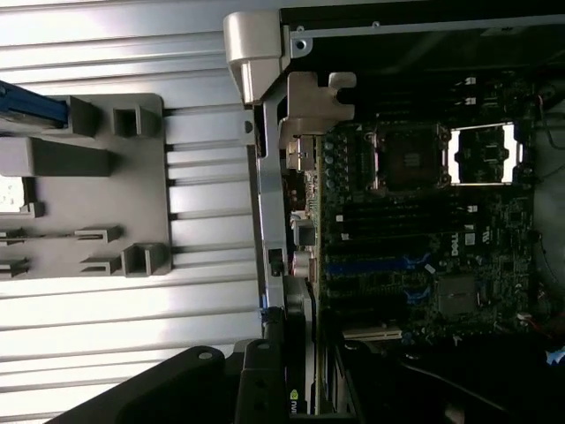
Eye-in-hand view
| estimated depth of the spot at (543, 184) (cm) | 40.9 |
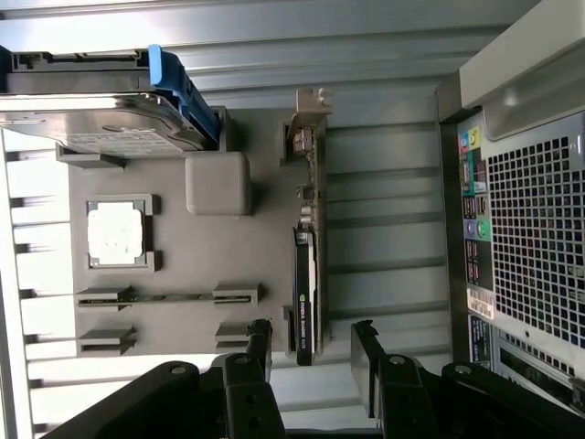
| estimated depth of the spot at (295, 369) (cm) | 31.6 |
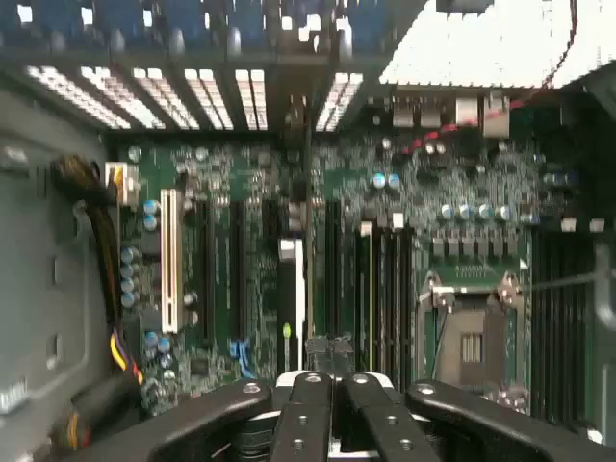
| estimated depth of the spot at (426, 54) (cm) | 17.8 |
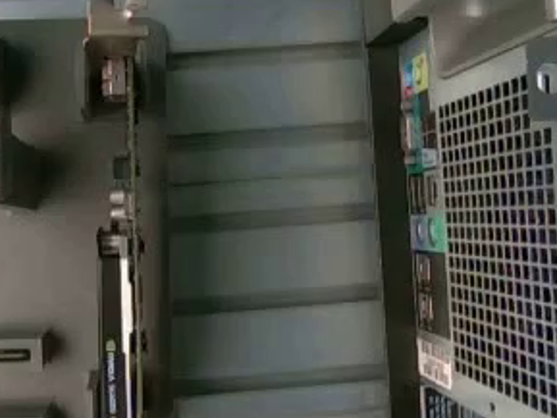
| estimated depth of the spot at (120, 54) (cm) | 27.4 |
